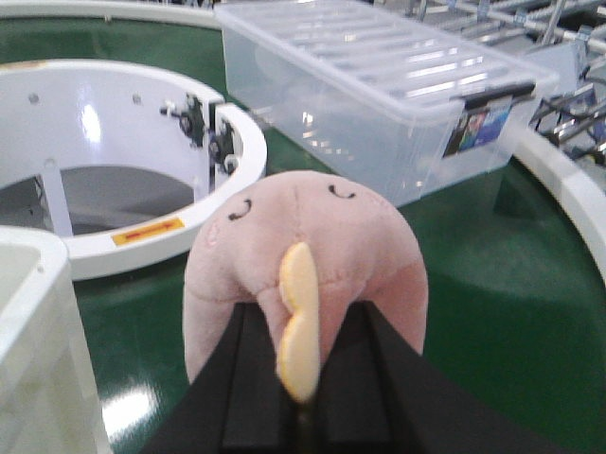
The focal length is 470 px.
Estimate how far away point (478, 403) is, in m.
0.077
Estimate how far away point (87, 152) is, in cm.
106.3
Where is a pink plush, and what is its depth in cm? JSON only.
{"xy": [327, 226], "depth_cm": 11.6}
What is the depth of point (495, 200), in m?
0.783
